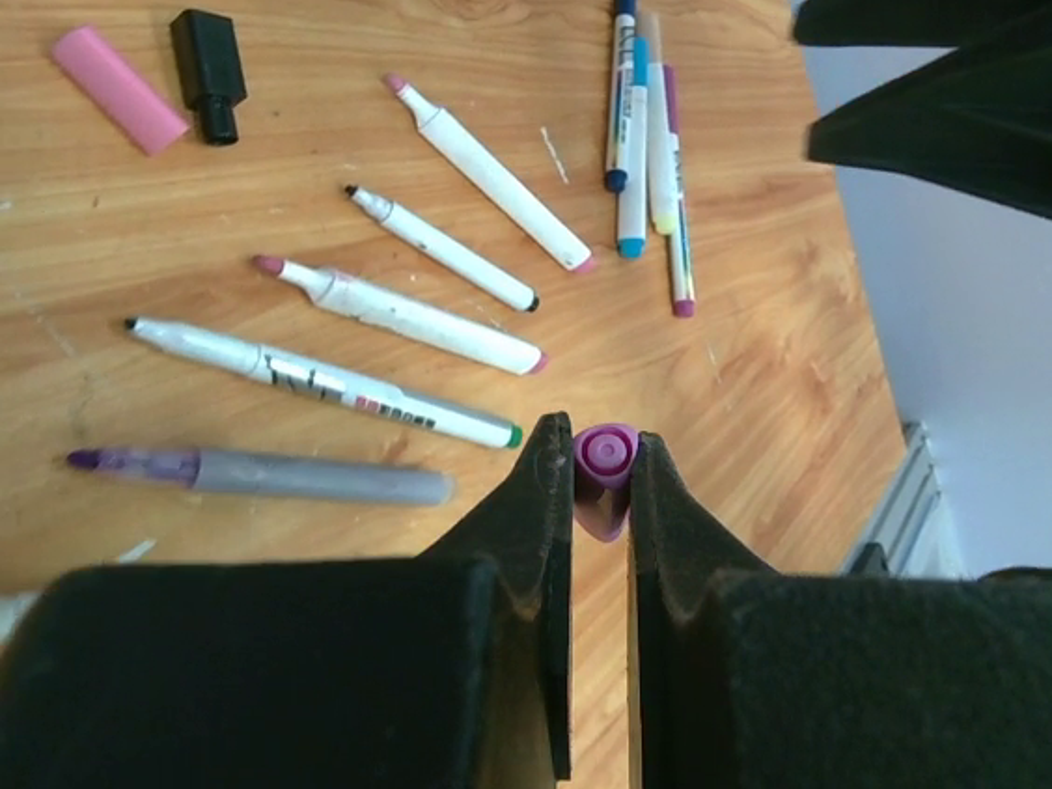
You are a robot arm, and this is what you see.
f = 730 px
Not the length, the width: how wide is the pink cap at [97, 68] (mm)? A rough figure will do.

Around 12 mm

Which one is closer up, the pink cap at [97, 68] or the purple pen cap at [603, 448]?

The purple pen cap

